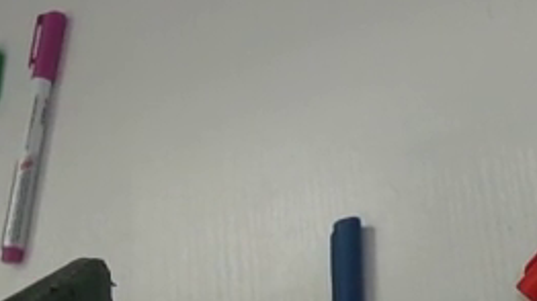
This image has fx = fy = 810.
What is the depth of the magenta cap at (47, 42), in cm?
46.5
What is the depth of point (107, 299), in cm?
14.8
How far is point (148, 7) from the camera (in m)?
0.423
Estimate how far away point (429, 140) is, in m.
0.331
